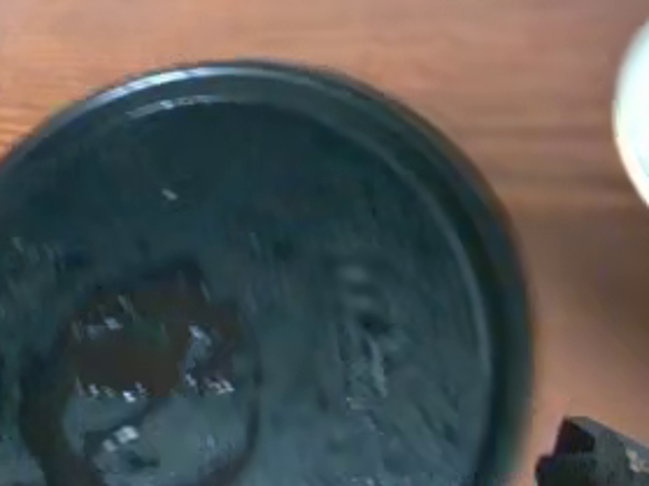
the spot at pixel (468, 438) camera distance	0.38 m.
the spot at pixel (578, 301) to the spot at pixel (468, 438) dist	0.09 m.
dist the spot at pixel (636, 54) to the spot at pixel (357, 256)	0.17 m.
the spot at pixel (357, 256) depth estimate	0.43 m.
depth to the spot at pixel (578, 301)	0.40 m.
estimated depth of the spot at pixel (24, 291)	0.45 m.
